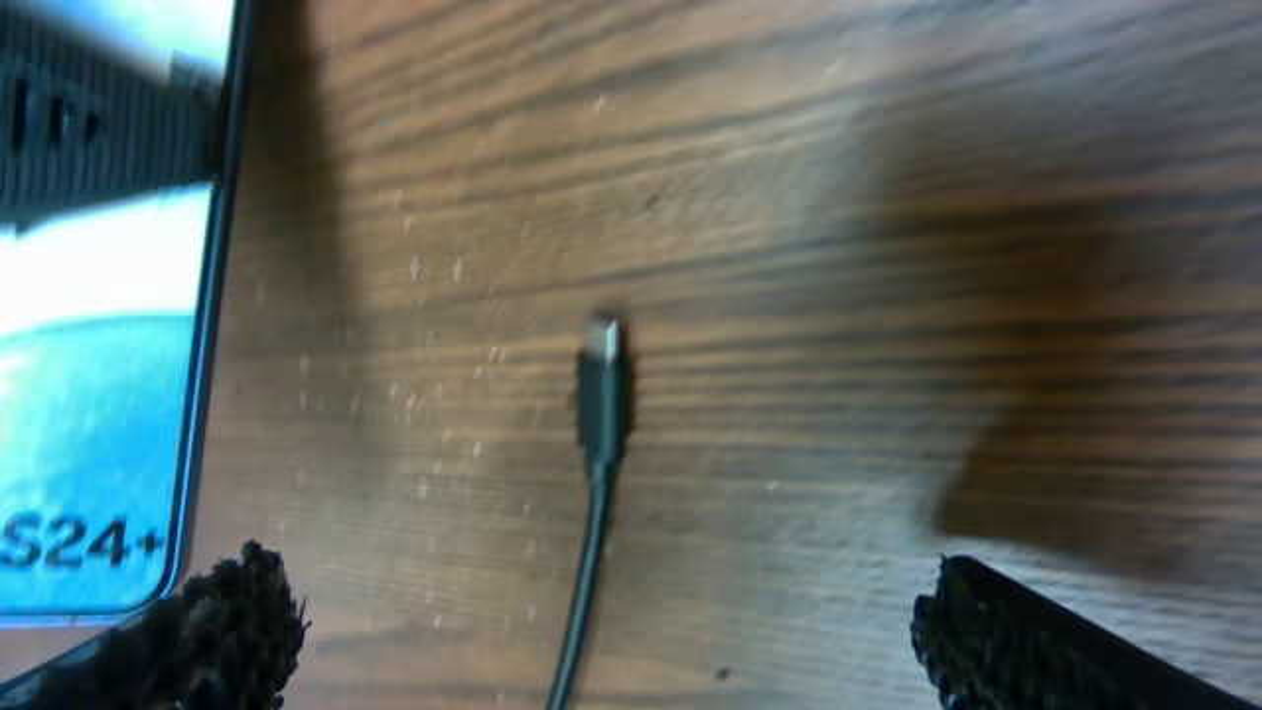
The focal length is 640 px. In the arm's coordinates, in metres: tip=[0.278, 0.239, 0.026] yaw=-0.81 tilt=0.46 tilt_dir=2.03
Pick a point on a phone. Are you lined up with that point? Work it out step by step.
Phone: pixel (125, 70)
Going straight down, the gripper lands at: (708, 476)
Error right in the image ≈ -0.109 m
Error up in the image ≈ 0.077 m
Image right, in the arm's axes = (cos(yaw), sin(yaw)) = (cos(-0.81), sin(-0.81)) = (0.689, -0.724)
Image up, in the arm's axes = (-sin(yaw), cos(yaw)) = (0.724, 0.689)
Move = error right × image right + error up × image up = -0.109 × (0.689, -0.724) + 0.077 × (0.724, 0.689) = (-0.019, 0.132) m
New position = tip + move = (0.278, 0.239) + (-0.019, 0.132) = (0.259, 0.371) m
Distance to move = √((-0.019)² + 0.132²) = 0.133 m
Lined up (within 0.02 m)? 0.133 ≥ 0.02, so no
